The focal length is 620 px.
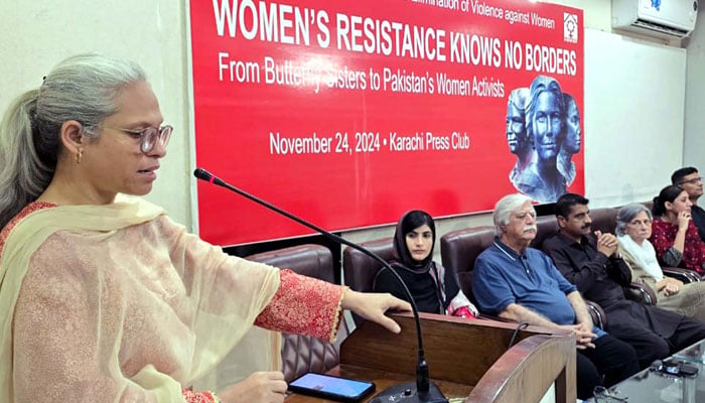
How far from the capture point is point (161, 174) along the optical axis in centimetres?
244

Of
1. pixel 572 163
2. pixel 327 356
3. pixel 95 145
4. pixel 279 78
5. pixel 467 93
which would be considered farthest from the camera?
pixel 572 163

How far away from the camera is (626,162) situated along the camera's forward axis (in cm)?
523

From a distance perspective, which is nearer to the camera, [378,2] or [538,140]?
[378,2]

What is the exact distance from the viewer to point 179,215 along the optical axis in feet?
8.21

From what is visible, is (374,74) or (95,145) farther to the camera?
(374,74)

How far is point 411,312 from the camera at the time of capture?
4.66 ft

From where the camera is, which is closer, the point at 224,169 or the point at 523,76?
the point at 224,169

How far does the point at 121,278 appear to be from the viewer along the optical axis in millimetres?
1059

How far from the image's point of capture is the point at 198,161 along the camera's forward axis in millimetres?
2479

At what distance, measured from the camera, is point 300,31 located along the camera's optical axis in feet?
9.18

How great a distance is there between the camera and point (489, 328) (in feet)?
4.36

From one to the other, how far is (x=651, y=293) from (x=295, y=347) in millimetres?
2359

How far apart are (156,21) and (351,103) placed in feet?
3.35

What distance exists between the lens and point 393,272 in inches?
49.1

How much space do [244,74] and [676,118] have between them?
4.80 metres

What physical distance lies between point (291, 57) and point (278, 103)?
217 mm

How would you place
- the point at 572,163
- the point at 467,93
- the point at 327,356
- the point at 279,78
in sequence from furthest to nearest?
the point at 572,163 → the point at 467,93 → the point at 279,78 → the point at 327,356

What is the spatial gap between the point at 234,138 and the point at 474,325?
1.54 m

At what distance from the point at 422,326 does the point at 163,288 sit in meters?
0.58

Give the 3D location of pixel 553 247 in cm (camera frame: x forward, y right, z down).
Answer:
(344, 112, 25)

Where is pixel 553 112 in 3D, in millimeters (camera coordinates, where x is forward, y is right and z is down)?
(4285, 1390, -617)

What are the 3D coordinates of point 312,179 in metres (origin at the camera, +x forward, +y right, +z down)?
(2.89, -0.19, -0.10)
